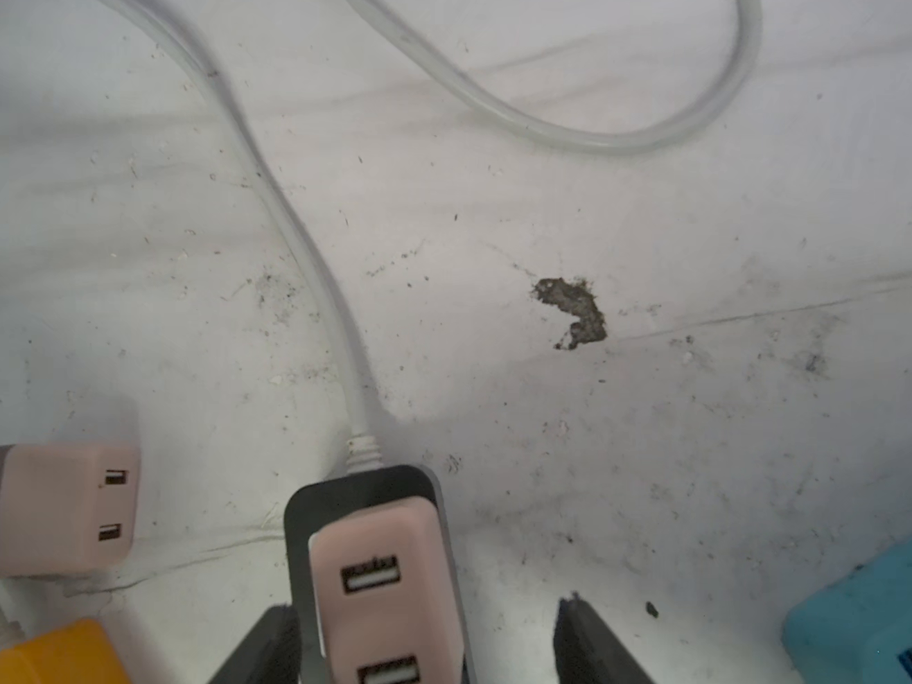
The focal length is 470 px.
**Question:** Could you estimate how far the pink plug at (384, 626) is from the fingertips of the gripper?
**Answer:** The distance separating the pink plug at (384, 626) from the fingertips is 0.7 cm.

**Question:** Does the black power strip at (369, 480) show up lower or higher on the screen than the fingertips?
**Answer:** The black power strip at (369, 480) is higher in the image.

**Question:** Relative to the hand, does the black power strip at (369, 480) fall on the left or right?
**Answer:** The lateral correction needed for the black power strip at (369, 480) is to the left.

